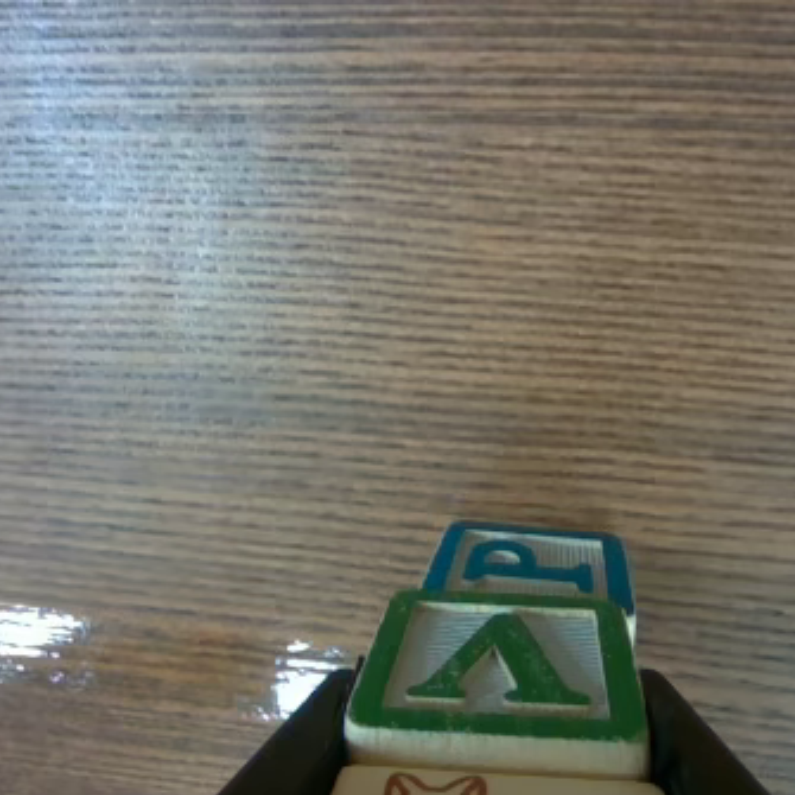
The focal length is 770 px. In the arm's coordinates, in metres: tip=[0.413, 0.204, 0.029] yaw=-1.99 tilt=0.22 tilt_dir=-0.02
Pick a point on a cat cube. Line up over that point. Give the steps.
Cat cube: at (499, 679)
Where the gripper would land: (493, 707)
Error right in the image ≈ 0.001 m
Error up in the image ≈ 0.009 m
Image right, in the arm's axes = (cos(yaw), sin(yaw)) = (cos(-1.99), sin(-1.99)) = (-0.407, -0.913)
Image up, in the arm's axes = (-sin(yaw), cos(yaw)) = (0.913, -0.407)
Move = error right × image right + error up × image up = 0.001 × (-0.407, -0.913) + 0.009 × (0.913, -0.407) = (0.008, -0.005) m
Target = tip + move = (0.413, 0.204) + (0.008, -0.005) = (0.421, 0.199) m
Distance to move = √(0.008² + (-0.005)²) = 0.009 m
Lined up before the move (within 0.02 m)? 0.009 < 0.02, so yes
